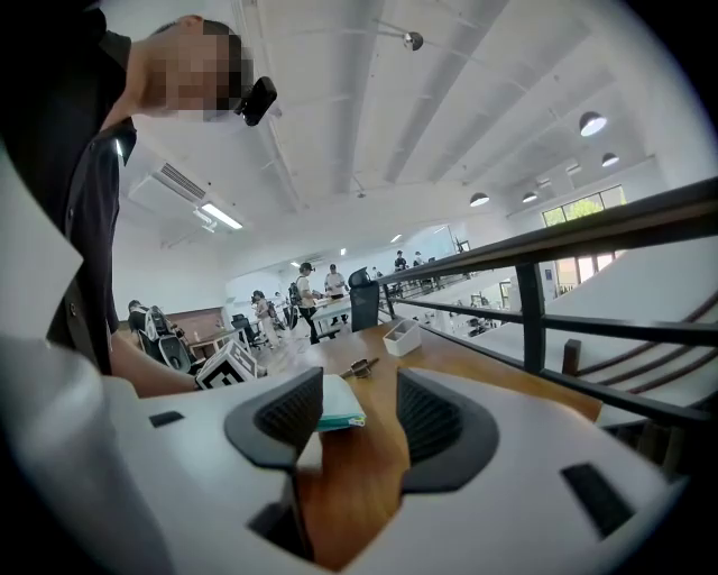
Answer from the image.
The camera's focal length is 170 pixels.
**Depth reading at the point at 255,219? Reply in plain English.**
It's 3.89 m away.

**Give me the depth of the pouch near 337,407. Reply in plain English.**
0.31 m or so.

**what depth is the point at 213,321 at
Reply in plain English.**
3.38 m, roughly.

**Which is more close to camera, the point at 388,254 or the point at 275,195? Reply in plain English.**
The point at 275,195, it seems.

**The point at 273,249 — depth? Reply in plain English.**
Approximately 4.21 m.

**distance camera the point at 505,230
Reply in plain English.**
That's 5.00 m.

